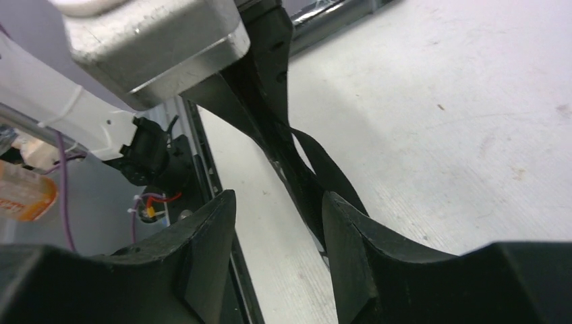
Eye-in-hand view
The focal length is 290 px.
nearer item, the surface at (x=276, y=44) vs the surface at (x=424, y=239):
The surface at (x=276, y=44).
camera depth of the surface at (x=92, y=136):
0.372 meters.
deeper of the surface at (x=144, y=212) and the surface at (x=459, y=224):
The surface at (x=144, y=212).
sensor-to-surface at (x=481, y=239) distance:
0.314 meters.
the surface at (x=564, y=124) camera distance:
0.333 meters.
